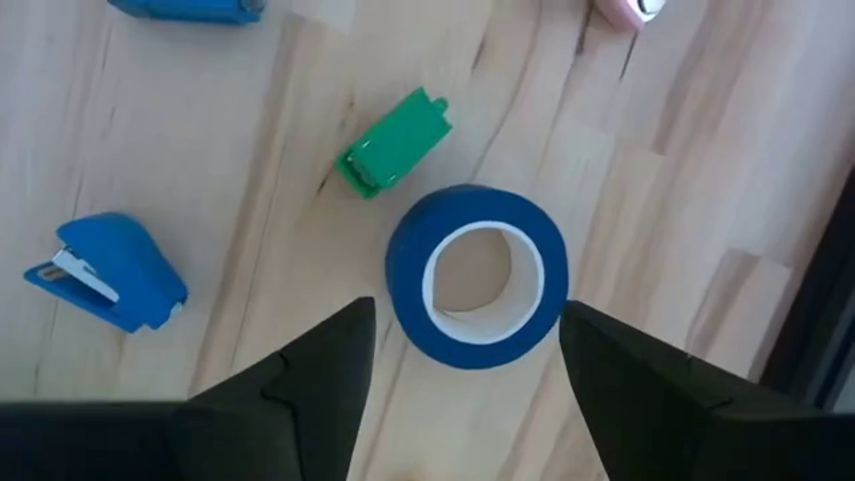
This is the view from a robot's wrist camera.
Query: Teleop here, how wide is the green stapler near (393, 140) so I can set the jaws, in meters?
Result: 0.017 m
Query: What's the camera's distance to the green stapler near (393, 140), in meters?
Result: 0.129 m
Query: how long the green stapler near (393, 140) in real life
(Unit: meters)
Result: 0.040 m
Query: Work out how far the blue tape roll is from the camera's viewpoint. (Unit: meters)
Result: 0.164 m
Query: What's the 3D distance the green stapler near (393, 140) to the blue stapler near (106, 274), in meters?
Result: 0.093 m
